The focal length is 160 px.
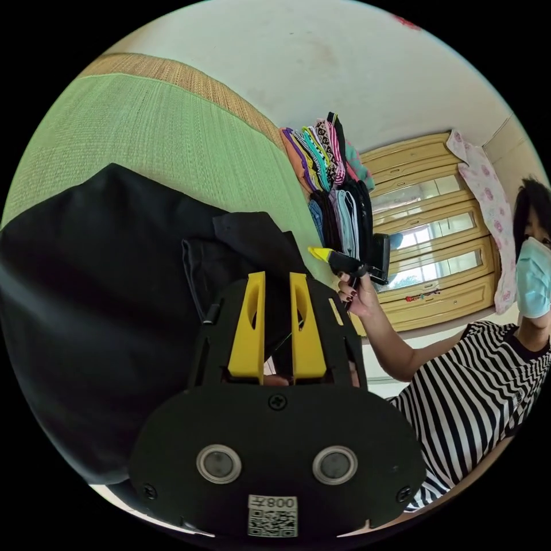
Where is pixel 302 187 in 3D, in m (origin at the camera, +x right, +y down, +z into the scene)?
(0.111, -0.458, 0.714)

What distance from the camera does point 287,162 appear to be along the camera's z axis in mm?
636

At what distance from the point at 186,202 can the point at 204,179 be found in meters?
0.102

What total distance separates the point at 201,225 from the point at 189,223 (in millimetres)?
18

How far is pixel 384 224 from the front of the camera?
49.80 inches

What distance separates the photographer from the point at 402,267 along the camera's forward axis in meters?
1.275

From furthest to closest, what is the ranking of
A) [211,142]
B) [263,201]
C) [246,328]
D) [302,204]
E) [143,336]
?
[302,204] > [263,201] > [211,142] > [143,336] > [246,328]

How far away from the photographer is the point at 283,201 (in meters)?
0.484

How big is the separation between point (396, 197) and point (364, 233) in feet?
3.225

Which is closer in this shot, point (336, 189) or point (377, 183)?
point (336, 189)

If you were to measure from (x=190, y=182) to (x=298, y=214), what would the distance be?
0.427m

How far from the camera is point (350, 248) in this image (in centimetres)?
71.1

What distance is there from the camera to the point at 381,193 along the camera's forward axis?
3.878ft

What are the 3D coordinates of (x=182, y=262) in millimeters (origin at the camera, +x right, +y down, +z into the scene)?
(-120, -23, 177)

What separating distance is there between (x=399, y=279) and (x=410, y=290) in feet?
0.510

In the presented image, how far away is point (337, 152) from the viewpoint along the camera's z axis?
61.3cm

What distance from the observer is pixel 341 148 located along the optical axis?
2.046ft

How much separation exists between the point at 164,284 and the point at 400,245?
1697 millimetres

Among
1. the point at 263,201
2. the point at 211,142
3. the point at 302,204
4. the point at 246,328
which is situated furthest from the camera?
the point at 302,204

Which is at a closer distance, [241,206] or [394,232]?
[241,206]

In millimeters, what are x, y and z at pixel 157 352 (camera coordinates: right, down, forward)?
(-129, 75, 131)

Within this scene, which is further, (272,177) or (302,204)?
(302,204)

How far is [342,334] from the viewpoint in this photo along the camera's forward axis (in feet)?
0.252
